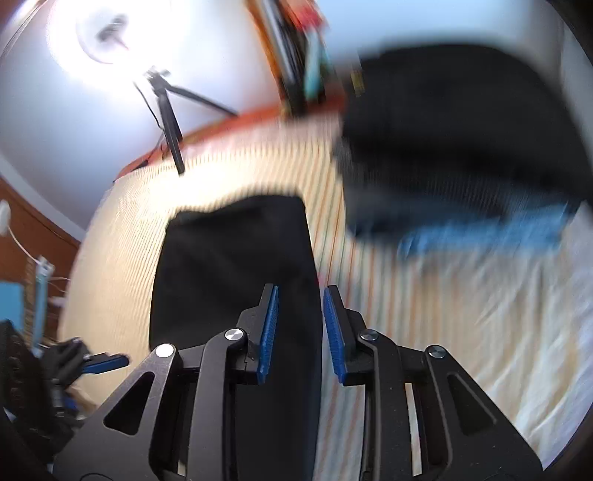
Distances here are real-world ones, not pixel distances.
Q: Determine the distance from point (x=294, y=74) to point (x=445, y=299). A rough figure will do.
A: approx 14 in
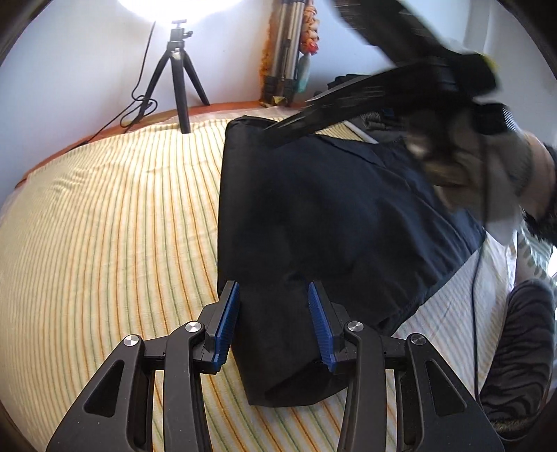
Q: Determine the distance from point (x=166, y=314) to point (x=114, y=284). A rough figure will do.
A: approx 2 in
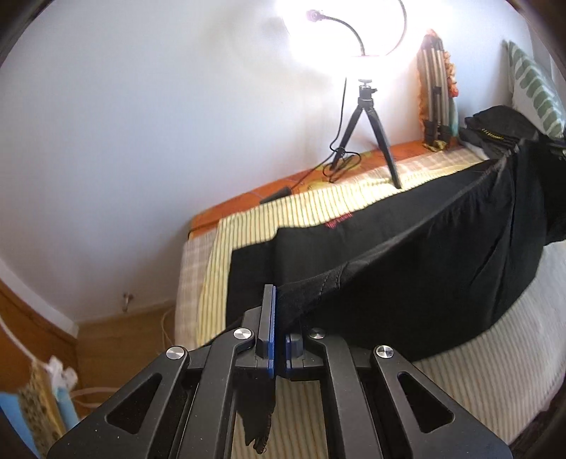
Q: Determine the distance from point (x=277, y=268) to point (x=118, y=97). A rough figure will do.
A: approx 18 in
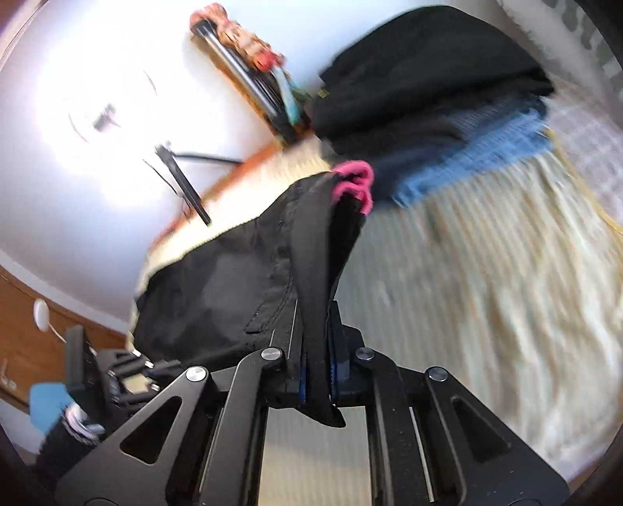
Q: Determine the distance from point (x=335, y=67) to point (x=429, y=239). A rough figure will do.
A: approx 11 in
